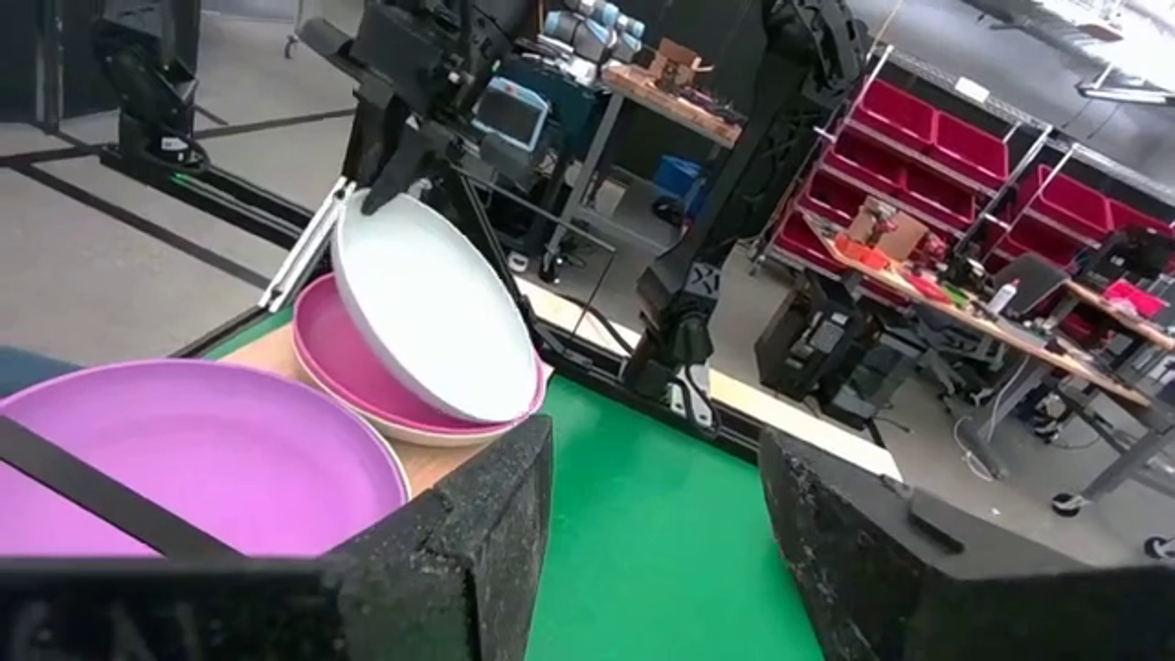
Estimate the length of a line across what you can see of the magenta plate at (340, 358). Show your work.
Physical size ≈ 15.1 cm
Edge pixels: (296, 306), (459, 434)
Apparent size = √((459 − 296)² + (434 − 306)²) = 207 px
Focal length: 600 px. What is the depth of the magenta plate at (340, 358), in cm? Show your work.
Depth = focal length × physical size / apparent size = 600 × 15.1 / 207 = 43.8 cm
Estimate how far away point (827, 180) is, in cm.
383.5
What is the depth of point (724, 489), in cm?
59.8
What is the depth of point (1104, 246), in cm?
349.4
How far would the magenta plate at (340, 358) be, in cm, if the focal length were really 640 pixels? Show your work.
Depth = focal length × physical size / apparent size = 640 × 15.1 / 207 = 46.7 cm
